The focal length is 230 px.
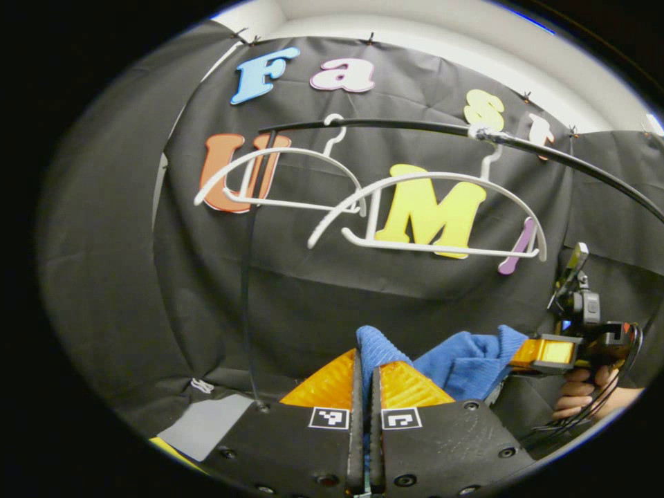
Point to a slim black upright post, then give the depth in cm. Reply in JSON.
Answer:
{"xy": [245, 290], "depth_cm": 47.7}

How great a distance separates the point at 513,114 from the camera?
1.552 feet

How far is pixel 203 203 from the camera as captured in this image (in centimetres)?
62.6

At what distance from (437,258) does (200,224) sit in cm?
78.3

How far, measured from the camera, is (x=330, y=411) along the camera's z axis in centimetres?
6.3

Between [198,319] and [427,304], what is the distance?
0.89m

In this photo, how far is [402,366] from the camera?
104mm

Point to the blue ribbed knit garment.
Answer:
[459,359]

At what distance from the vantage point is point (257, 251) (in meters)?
0.65

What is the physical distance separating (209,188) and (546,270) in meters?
1.02

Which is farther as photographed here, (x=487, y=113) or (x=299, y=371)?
(x=299, y=371)

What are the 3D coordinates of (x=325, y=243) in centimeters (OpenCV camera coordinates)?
(-2.0, -1.9, 63.8)

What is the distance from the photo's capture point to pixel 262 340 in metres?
0.74

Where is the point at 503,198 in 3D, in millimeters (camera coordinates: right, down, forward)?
(565, -200, 559)

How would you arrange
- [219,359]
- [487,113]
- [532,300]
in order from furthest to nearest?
[219,359], [532,300], [487,113]

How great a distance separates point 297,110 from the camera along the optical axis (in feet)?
1.88

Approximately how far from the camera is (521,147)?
0.17 metres

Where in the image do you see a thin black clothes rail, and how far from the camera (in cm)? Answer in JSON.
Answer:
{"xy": [411, 126], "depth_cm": 23.8}

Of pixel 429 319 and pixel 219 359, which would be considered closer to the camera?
pixel 429 319

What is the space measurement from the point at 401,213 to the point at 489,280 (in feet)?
1.48
